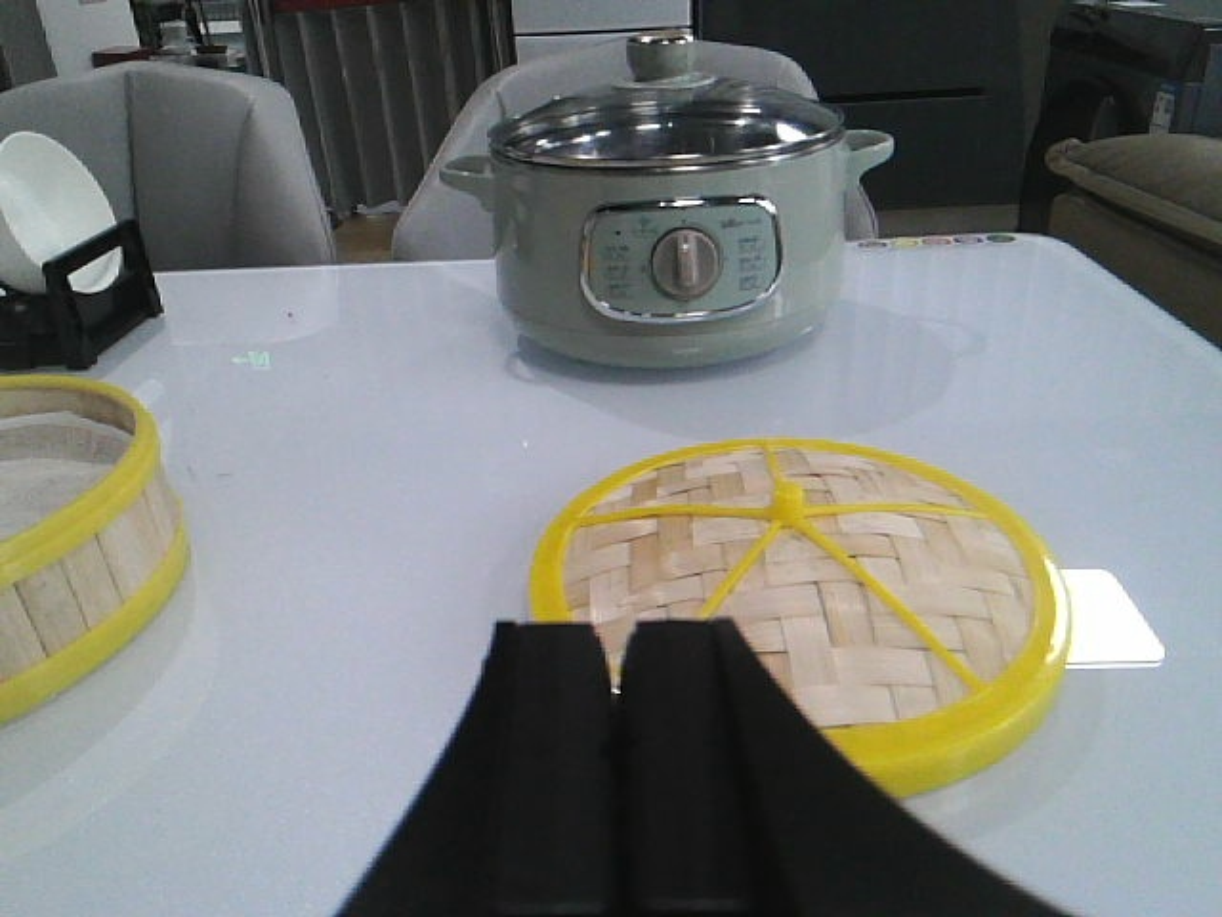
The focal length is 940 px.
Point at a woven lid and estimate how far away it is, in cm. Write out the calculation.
Location: (802, 572)
Opposite edges: (591, 490), (1053, 690)
Size in the image = √((1053 − 591)² + (690 − 490)²) = 503 px
Actual size ≈ 21.3 cm
Distance from the camera = focal length × actual size ÷ size in the image = 940 × 21.3 ÷ 503 = 39.8 cm
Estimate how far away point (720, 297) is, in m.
0.564
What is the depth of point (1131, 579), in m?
0.408
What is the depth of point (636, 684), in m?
0.100
